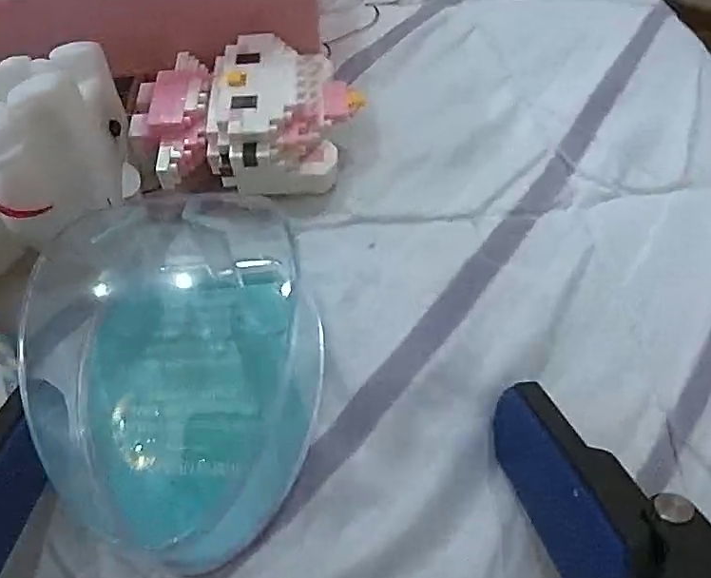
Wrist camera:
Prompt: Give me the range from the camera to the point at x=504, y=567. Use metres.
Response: Around 0.098 m.

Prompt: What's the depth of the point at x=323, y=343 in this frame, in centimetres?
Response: Around 11.9 cm.

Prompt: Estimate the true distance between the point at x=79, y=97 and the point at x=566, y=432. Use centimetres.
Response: roughly 11.2 cm

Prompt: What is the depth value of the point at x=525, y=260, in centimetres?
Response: I'd say 13.4 cm.

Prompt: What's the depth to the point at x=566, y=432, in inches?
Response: It's roughly 3.7 in from the lens.

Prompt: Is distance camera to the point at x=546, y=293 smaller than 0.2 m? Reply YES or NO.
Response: YES

